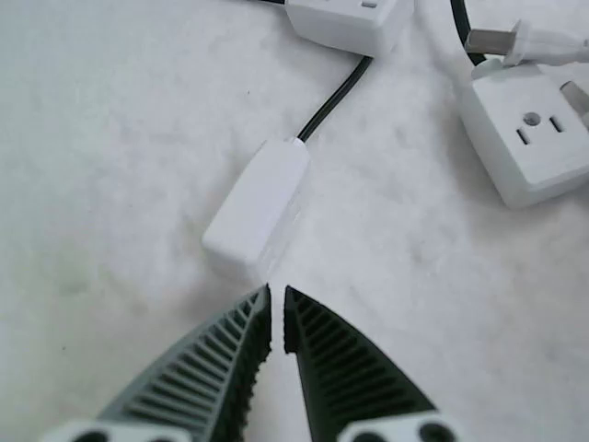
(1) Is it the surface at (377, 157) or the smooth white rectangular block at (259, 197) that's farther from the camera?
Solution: The surface at (377, 157)
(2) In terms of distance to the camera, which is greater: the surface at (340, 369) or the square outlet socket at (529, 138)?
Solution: The square outlet socket at (529, 138)
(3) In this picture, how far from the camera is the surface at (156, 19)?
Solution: About 208 millimetres
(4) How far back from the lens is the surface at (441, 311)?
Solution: About 144 millimetres
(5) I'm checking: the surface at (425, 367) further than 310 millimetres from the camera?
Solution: No
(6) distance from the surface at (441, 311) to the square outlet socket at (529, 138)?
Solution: About 66 millimetres
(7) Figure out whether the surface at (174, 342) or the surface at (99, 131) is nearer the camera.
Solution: The surface at (174, 342)
